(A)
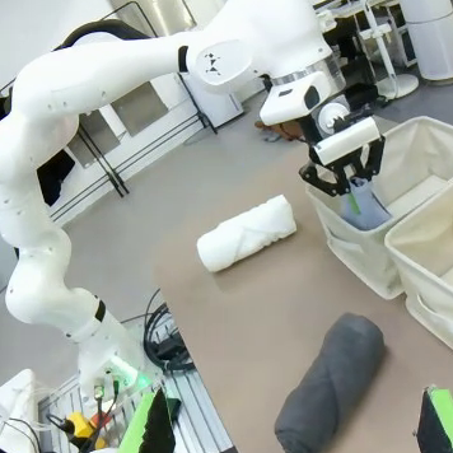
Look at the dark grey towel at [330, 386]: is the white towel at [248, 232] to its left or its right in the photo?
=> left
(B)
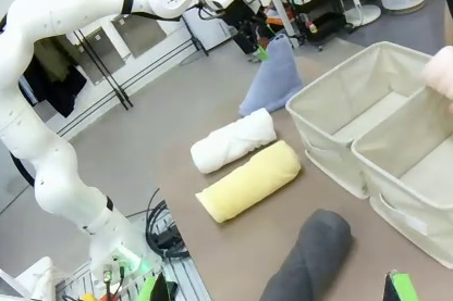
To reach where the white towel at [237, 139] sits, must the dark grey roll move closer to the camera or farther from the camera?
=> farther
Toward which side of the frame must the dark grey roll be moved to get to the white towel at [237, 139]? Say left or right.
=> left
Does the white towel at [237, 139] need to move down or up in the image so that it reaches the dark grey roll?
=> down
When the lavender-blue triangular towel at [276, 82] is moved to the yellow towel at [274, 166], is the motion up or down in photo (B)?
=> down
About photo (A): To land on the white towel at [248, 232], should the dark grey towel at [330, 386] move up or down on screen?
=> up
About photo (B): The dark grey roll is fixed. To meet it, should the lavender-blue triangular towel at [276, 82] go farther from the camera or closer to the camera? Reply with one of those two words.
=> closer
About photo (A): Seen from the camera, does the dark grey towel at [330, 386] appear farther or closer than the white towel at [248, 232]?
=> closer
